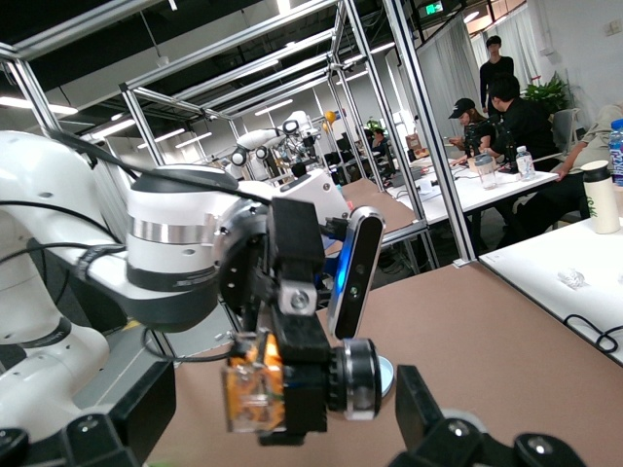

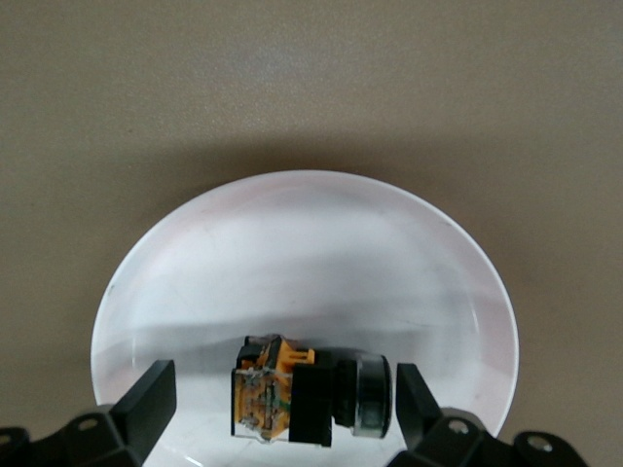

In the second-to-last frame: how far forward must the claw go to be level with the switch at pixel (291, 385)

About 5.7 cm.

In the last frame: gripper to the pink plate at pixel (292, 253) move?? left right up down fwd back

Travel 0.2 cm to the right, 5.1 cm up and 0.8 cm forward.

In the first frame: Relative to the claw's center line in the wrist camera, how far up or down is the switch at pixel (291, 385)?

Shift 3.8 cm down to line up.

